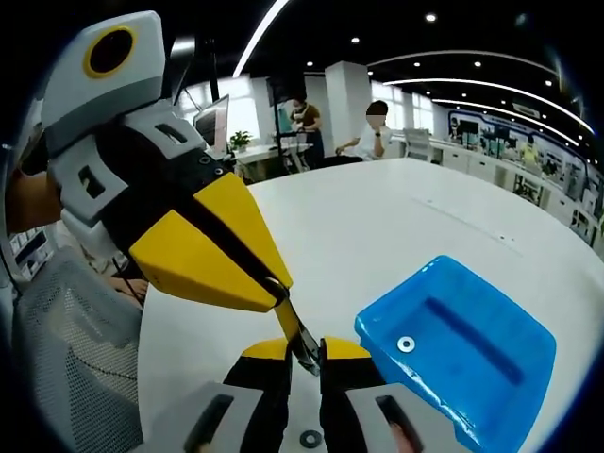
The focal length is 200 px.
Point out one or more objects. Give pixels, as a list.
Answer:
- loose washer [310, 437]

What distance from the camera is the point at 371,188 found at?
1.650 feet

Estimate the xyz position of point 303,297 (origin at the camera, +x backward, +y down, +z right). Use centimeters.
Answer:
(-21.3, 6.4, -0.2)

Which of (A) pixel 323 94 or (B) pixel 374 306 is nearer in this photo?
(B) pixel 374 306

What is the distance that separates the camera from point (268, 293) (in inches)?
2.47

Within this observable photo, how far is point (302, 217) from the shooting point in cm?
38.7

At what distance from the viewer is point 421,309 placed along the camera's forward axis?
169 mm

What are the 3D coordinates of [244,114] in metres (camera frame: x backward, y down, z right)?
(-3.238, -2.451, -1.187)

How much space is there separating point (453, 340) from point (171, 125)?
26.0 cm

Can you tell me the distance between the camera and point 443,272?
15.8 centimetres

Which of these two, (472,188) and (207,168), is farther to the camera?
(472,188)

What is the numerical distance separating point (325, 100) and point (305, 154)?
8.265 ft

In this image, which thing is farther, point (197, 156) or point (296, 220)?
point (296, 220)

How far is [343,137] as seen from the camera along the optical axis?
343.2 centimetres

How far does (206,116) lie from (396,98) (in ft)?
17.126

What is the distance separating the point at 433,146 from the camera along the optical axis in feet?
6.668

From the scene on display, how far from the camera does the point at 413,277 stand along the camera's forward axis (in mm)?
144

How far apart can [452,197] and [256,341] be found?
54.8 cm
